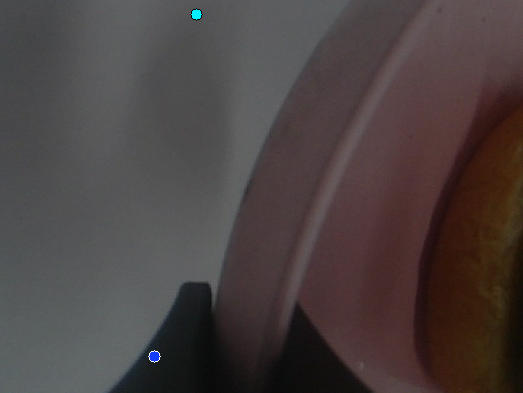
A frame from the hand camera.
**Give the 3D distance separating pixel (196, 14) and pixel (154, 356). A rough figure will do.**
17 centimetres

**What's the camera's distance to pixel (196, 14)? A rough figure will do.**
22 centimetres

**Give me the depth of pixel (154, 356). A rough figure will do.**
9 centimetres

